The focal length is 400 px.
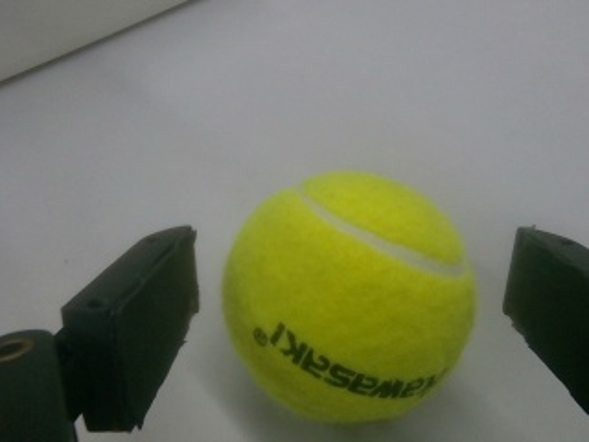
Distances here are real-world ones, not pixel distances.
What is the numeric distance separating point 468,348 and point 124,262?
0.117m

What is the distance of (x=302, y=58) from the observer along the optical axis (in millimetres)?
245

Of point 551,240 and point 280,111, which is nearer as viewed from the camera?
point 551,240

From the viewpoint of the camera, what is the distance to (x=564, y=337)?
0.250ft

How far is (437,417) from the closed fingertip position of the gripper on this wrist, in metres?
0.066

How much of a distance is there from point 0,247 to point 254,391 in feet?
0.410

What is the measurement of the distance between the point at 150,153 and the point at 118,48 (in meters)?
0.102

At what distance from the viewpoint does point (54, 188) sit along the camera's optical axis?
0.191m

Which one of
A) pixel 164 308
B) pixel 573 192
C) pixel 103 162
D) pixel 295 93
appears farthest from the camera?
pixel 295 93

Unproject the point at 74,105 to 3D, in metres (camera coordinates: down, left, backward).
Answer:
(-0.064, 0.121, -0.226)

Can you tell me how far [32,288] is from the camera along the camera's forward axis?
0.161m

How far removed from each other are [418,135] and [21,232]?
18.8 cm

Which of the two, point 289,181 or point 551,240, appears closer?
point 551,240

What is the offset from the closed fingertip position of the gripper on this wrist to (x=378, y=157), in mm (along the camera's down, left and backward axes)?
(-37, -26, -81)

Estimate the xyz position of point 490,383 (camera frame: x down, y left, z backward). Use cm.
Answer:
(5.5, -6.6, -13.0)

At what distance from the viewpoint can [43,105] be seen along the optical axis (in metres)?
0.227

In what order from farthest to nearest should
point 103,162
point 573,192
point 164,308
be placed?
point 103,162, point 573,192, point 164,308

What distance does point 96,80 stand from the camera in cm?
23.9

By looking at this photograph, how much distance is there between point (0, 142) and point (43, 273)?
9.2 cm

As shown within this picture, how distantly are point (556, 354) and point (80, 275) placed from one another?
16.2 cm

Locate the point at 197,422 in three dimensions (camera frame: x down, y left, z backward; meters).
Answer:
(0.065, 0.031, -0.129)

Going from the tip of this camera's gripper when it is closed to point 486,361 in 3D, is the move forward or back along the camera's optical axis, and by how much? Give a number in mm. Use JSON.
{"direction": "forward", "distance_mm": 23}

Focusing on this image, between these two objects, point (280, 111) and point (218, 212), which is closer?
point (218, 212)

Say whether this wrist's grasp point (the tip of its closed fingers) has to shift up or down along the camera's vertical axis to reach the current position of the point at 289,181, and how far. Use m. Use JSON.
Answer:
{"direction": "up", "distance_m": 0.025}

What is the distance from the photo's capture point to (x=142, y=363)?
0.233 ft

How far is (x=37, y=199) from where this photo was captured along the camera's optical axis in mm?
187

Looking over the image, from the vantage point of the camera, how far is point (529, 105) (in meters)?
0.210
